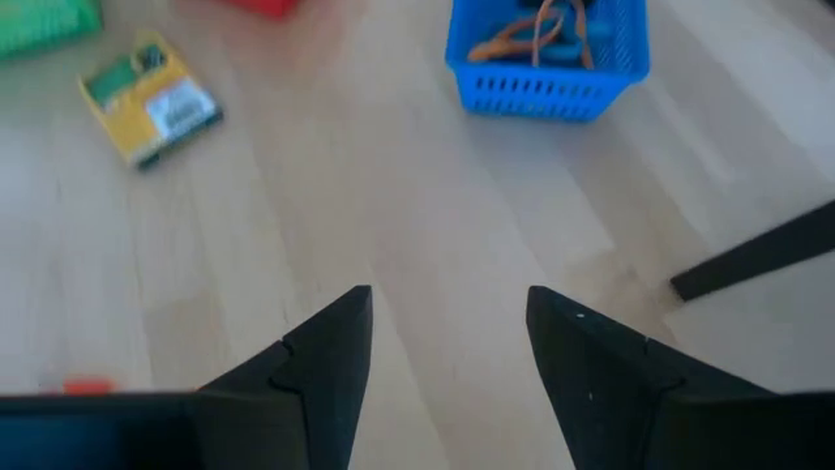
Determine, in the wrist camera frame, whether the TCP must shift up or down to point straight at the green tray located at x=39, y=21.

up

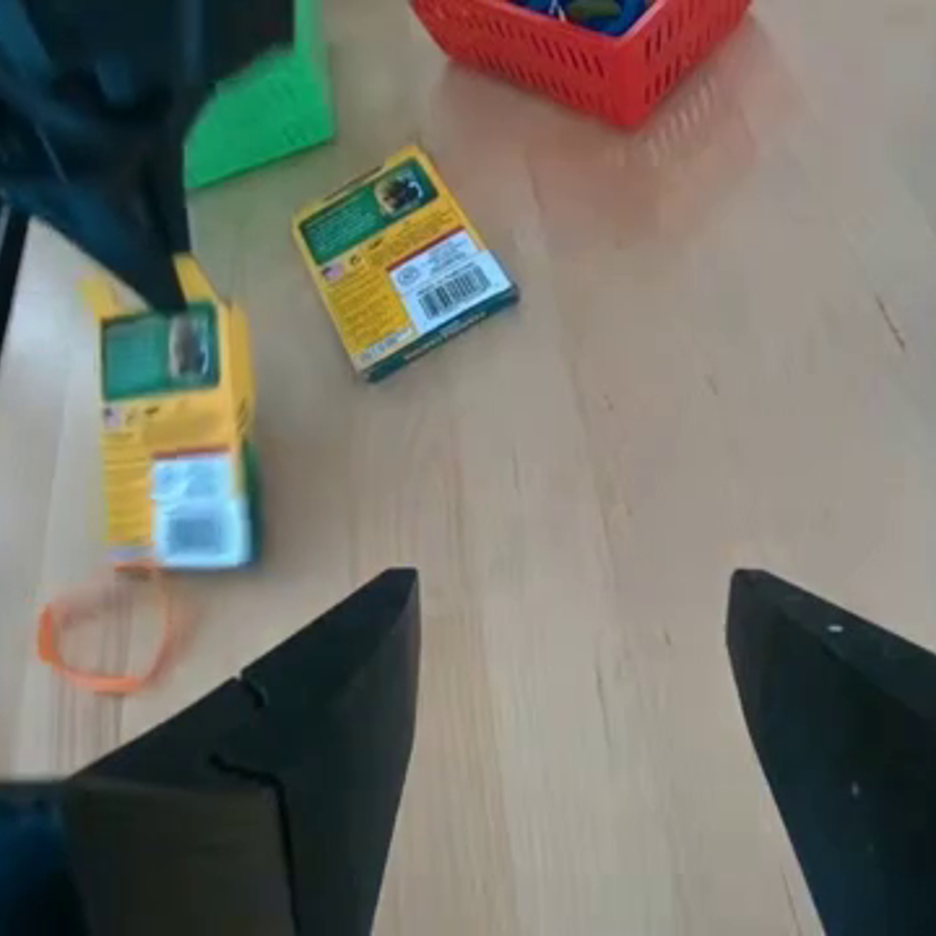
Determine, in the wrist camera frame, whether the TCP must shift up or down to point straight at the green tray located at x=263, y=118.

up

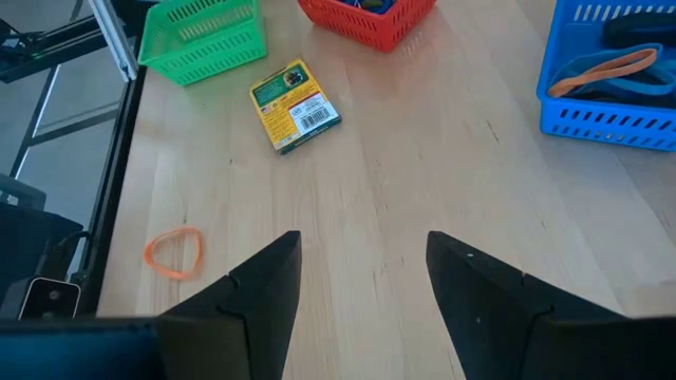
Determine, in the wrist camera frame, whether the TCP must shift up or down to point straight at the blue plastic tray located at x=635, y=126.

up

